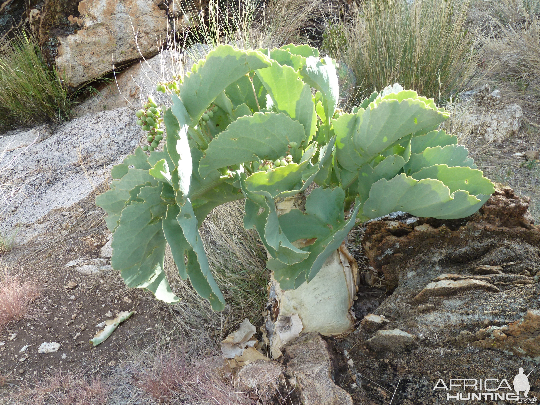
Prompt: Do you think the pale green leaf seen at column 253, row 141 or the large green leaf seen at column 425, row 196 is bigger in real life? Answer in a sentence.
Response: The large green leaf is physically larger.

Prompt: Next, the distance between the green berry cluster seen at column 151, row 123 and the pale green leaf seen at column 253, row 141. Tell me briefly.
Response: About 27.4 cm.

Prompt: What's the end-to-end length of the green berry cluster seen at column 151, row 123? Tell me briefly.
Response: 13.7 cm, roughly.

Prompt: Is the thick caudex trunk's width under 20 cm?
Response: no

